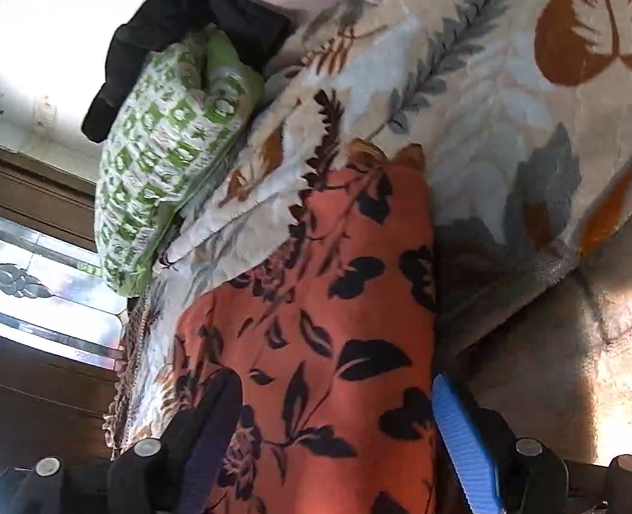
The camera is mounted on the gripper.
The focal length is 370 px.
Looking through the camera, the spot at pixel (186,245) is about 53.5 centimeters away.
Straight-line distance, the spot at pixel (301,63) to the spot at pixel (430,456): 48.4 centimeters.
Between the spot at pixel (53,433) and the spot at pixel (430,456), the one more in the foreground is the spot at pixel (430,456).
The spot at pixel (53,433) and the spot at pixel (483,476) sit about 117.2 centimeters from each other.
